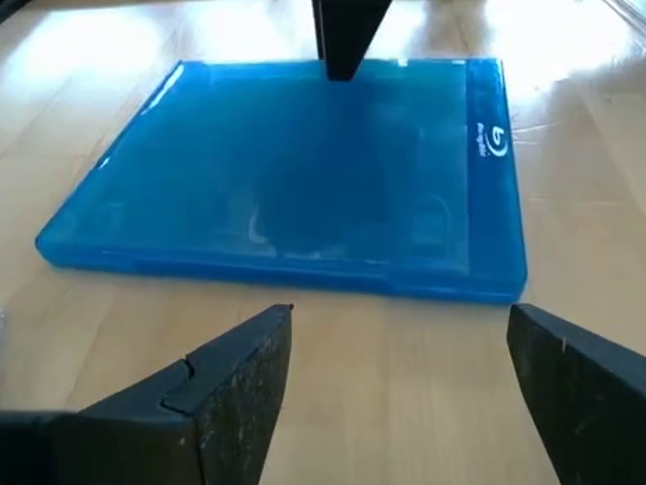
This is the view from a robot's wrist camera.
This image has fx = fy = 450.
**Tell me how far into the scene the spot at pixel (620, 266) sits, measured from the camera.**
Roughly 14.2 centimetres from the viewpoint.

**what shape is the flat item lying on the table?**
rectangular

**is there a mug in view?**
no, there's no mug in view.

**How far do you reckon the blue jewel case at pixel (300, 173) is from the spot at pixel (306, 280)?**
Just about 5.0 centimetres.

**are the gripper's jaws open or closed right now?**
the gripper is open.

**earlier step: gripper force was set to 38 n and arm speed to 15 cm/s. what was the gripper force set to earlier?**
the gripper force was set to 38 n.

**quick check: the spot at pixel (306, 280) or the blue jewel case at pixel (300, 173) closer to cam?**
It's the spot at pixel (306, 280).

